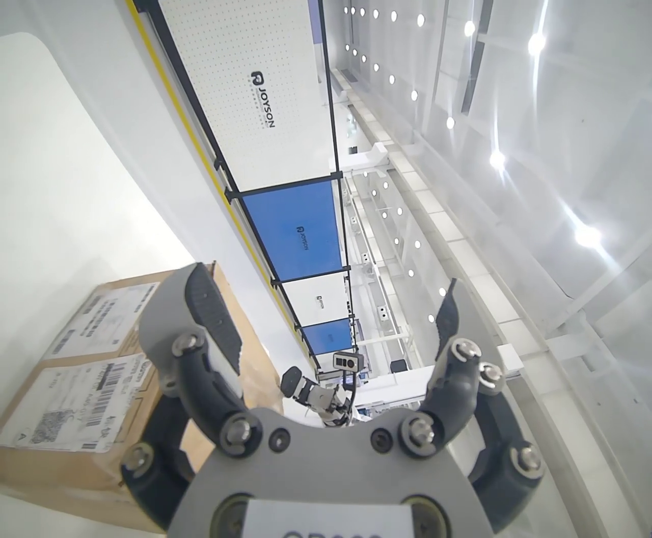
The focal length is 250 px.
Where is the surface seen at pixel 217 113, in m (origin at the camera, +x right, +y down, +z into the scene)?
(-0.919, -1.241, 1.882)

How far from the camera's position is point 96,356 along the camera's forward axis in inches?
8.65

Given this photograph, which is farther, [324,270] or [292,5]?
[324,270]

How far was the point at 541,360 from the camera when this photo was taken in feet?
18.321

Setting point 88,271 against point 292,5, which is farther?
point 292,5

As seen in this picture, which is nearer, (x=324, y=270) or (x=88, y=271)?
(x=88, y=271)

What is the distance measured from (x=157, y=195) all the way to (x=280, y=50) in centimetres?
131.5

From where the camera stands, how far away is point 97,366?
0.690ft

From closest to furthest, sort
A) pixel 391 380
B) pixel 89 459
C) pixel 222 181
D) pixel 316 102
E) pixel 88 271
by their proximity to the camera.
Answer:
pixel 89 459 < pixel 88 271 < pixel 316 102 < pixel 222 181 < pixel 391 380

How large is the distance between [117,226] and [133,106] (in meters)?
1.494

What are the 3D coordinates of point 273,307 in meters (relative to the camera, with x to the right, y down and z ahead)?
(-0.829, 0.551, 3.440)

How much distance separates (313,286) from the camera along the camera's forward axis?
3668 mm

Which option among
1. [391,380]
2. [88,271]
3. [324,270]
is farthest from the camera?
[391,380]

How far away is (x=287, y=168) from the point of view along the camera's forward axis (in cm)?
230.3

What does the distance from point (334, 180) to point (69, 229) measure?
2.348 meters

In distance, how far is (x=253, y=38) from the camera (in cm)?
156.9

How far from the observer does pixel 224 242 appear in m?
2.217

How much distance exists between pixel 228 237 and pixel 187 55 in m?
1.396

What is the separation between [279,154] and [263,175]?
256 mm

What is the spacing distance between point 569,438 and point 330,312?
226.36 inches

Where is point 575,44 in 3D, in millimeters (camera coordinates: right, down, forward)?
(4359, -4052, 3671)

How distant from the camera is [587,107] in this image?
3927mm

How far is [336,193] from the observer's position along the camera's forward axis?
8.439 ft
